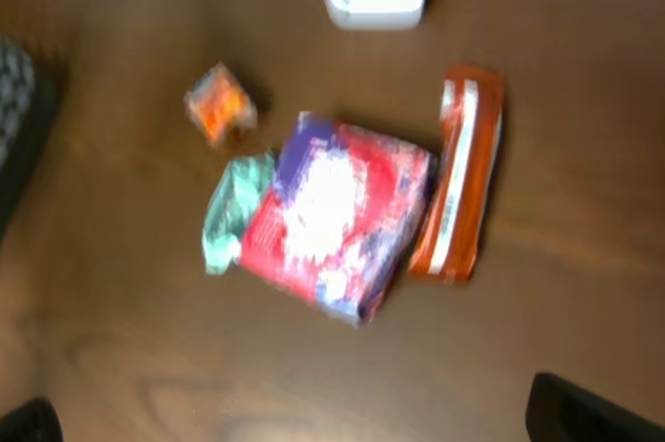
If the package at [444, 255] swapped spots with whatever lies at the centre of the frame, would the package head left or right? left
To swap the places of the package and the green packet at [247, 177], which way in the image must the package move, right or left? left
